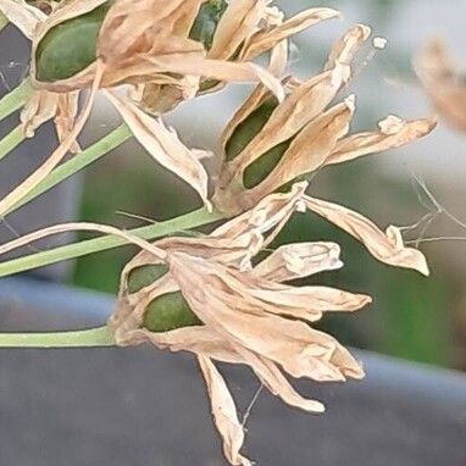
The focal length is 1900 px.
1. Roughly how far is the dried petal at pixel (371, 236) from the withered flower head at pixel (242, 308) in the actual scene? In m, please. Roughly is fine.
0.01
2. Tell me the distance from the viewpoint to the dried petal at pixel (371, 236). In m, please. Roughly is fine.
0.11
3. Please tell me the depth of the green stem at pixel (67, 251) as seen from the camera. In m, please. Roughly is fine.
0.10
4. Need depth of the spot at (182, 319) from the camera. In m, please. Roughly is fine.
0.11
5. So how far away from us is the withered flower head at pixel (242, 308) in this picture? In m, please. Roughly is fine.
0.10
